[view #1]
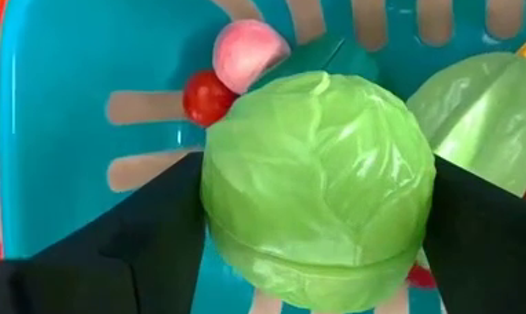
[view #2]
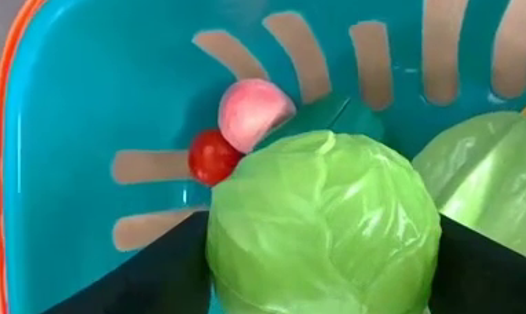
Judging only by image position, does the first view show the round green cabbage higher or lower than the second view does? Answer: higher
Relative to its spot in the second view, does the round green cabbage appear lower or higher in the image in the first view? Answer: higher
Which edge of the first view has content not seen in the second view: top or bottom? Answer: bottom
